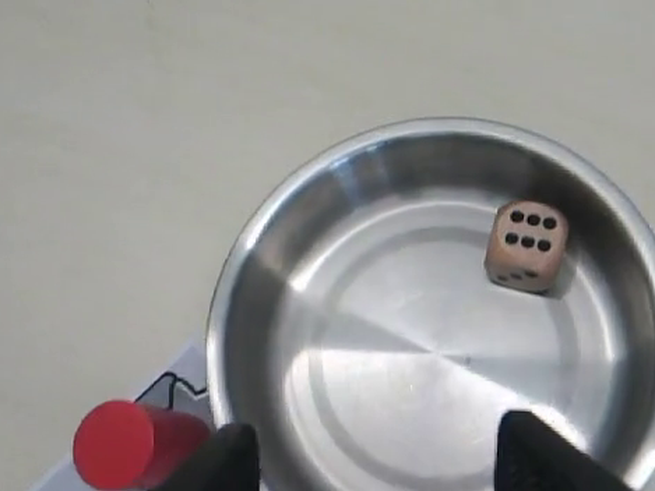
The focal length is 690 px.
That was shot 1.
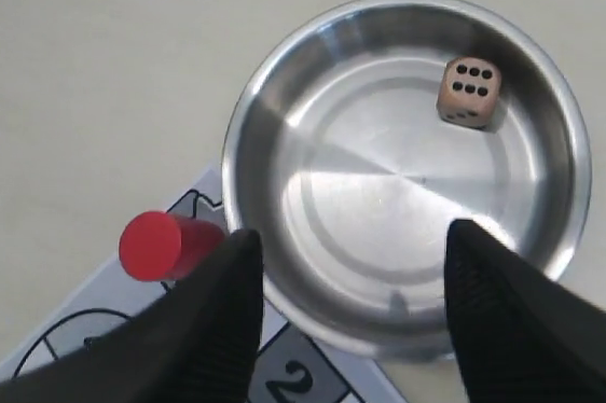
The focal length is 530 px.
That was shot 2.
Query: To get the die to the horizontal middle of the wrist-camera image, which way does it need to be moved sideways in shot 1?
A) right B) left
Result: B
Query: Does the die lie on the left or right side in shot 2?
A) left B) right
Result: B
